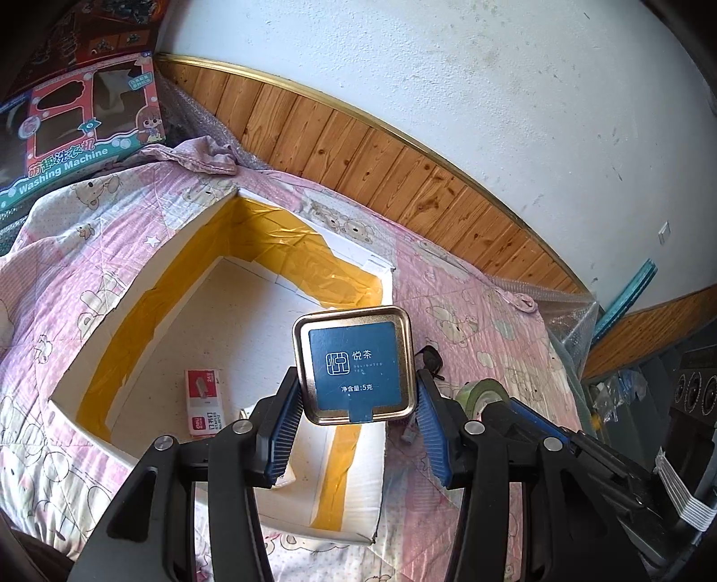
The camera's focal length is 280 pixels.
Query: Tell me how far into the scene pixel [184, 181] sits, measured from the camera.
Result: It's about 43.0 centimetres away.
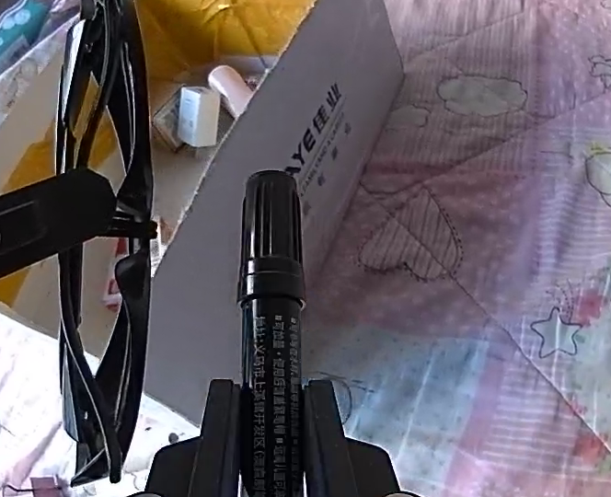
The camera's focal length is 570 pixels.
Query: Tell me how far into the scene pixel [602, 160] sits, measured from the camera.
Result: It's about 32.3 centimetres away.
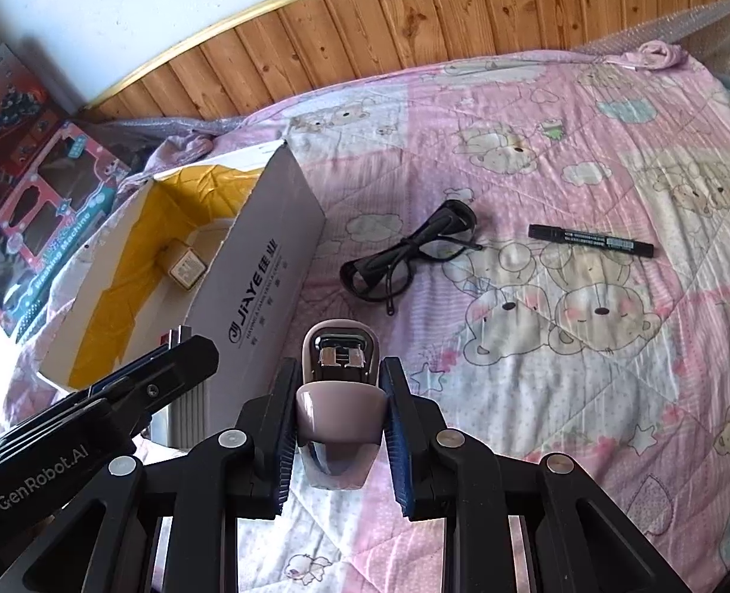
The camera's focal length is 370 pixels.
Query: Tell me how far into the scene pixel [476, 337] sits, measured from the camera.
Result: It's about 30.3 centimetres away.
